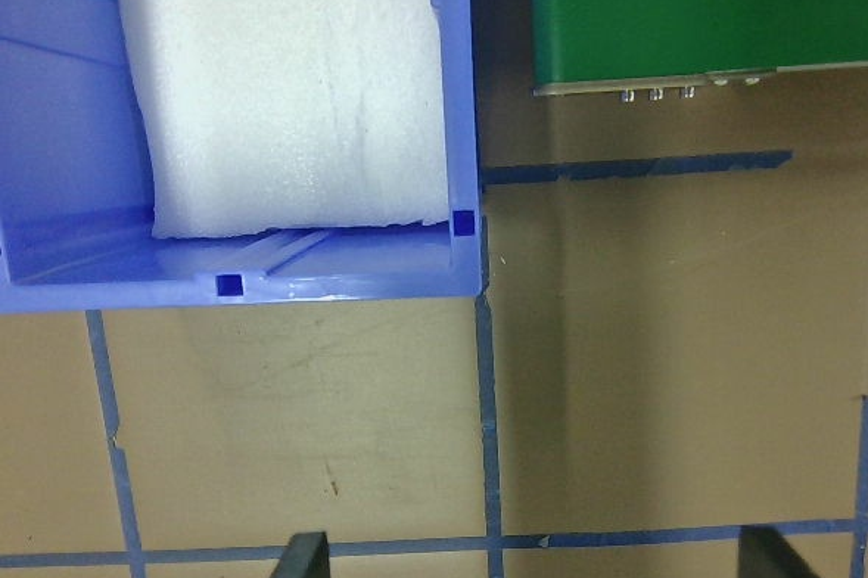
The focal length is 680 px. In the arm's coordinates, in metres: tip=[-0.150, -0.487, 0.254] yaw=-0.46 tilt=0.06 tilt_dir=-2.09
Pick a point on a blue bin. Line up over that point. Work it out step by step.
Blue bin: at (80, 248)
Spot straight below the gripper: (500, 322)
Gap right in the picture ≈ -0.199 m
Gap up in the picture ≈ 0.058 m
Picture right, in the arm's axes = (cos(yaw), sin(yaw)) = (cos(-0.46), sin(-0.46)) = (0.896, -0.444)
Picture up, in the arm's axes = (-sin(yaw), cos(yaw)) = (0.444, 0.896)
Move = gap right × picture right + gap up × picture up = -0.199 × (0.896, -0.444) + 0.058 × (0.444, 0.896) = (-0.153, 0.140) m
New position = tip + move = (-0.150, -0.487) + (-0.153, 0.140) = (-0.303, -0.347) m
Distance to move = √((-0.153)² + 0.140²) = 0.207 m
Lined up to begin with (within 0.02 m)? 0.207 ≥ 0.02, so no
